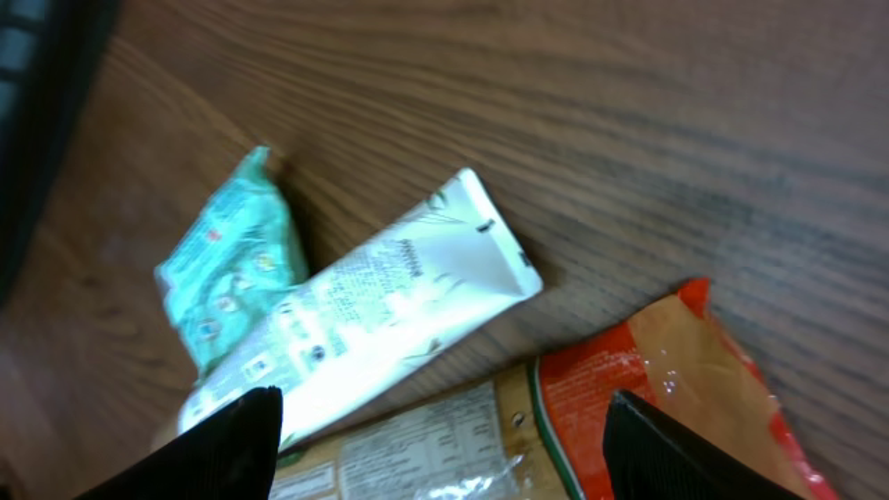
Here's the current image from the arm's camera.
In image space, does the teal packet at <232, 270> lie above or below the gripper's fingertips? above
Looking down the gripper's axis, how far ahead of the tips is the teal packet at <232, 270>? 13.5 cm
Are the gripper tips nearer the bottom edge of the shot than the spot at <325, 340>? yes
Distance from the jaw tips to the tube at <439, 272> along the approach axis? 8.6 cm
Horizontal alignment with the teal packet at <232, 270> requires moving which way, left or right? left
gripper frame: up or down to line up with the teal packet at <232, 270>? down
